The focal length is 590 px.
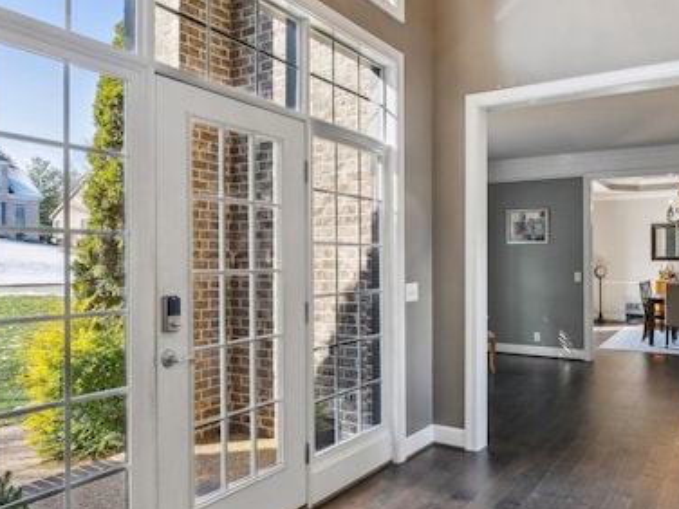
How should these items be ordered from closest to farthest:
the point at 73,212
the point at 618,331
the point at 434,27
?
1. the point at 73,212
2. the point at 434,27
3. the point at 618,331

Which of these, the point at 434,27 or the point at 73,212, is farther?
the point at 434,27

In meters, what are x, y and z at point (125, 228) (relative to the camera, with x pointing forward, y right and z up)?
(2.18, -0.76, 0.09)

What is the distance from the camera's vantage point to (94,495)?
2.09 meters

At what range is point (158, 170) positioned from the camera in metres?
2.26

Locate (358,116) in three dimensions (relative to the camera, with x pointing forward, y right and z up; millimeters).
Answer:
(3487, 118, 808)

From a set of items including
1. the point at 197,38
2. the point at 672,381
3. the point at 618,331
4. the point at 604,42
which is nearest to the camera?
the point at 197,38

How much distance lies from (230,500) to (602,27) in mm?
3224

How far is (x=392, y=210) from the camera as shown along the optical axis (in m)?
3.65

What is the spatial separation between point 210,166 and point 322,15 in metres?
1.11

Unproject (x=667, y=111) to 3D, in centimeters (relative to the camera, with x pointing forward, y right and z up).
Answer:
(535, 307, 134)

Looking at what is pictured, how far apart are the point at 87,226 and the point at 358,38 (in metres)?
1.95

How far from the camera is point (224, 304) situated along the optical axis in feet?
8.45

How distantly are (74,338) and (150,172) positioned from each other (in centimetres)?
64

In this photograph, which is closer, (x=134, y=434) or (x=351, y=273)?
(x=134, y=434)

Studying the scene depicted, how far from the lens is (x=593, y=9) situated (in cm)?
341

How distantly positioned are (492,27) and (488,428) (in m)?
2.81

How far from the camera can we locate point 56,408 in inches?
77.9

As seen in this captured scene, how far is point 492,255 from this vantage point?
325 inches

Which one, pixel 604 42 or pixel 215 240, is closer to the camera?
pixel 215 240

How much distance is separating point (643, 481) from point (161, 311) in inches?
111

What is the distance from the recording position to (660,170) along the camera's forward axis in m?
7.01

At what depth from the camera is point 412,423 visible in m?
3.79
